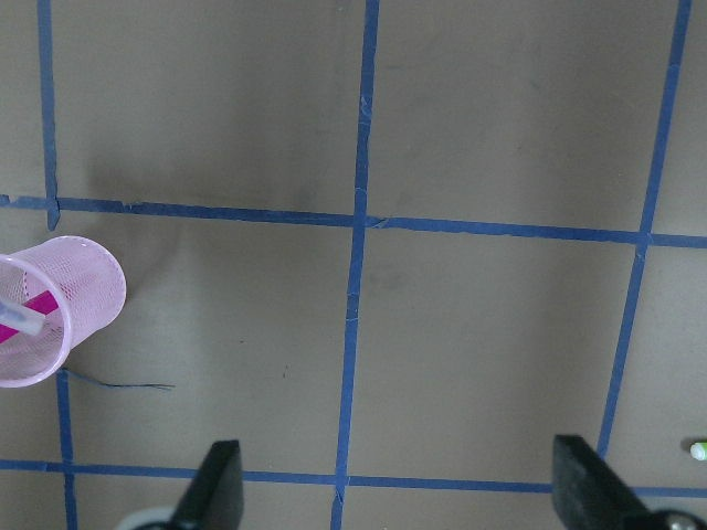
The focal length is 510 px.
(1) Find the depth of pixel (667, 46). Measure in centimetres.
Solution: Looks like 39.3 centimetres.
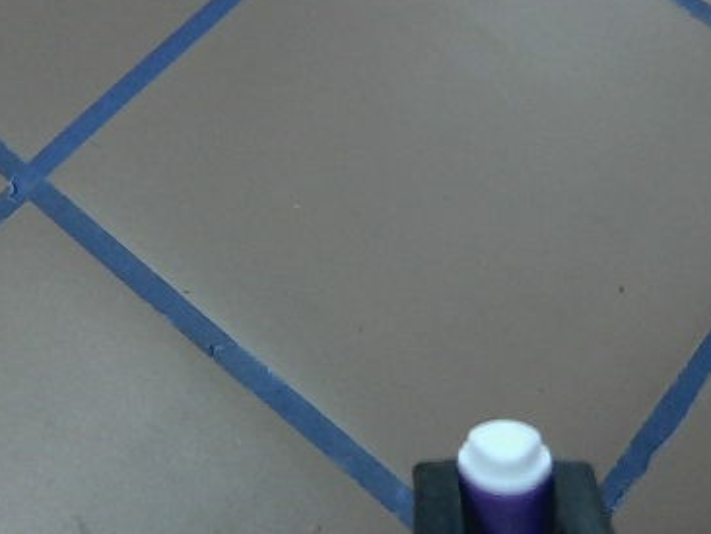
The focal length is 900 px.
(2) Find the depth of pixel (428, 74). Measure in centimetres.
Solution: Looks like 36.8 centimetres.
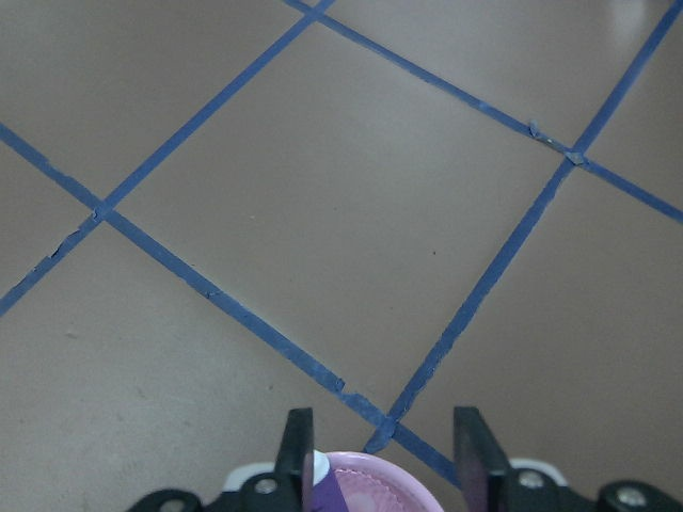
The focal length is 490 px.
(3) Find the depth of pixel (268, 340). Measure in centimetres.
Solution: Looks like 31.1 centimetres.
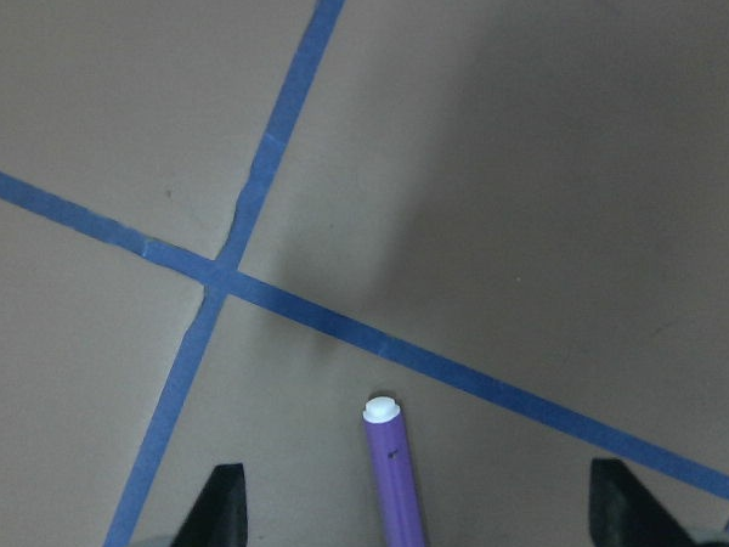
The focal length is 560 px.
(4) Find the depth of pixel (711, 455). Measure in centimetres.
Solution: Looks like 23.2 centimetres.
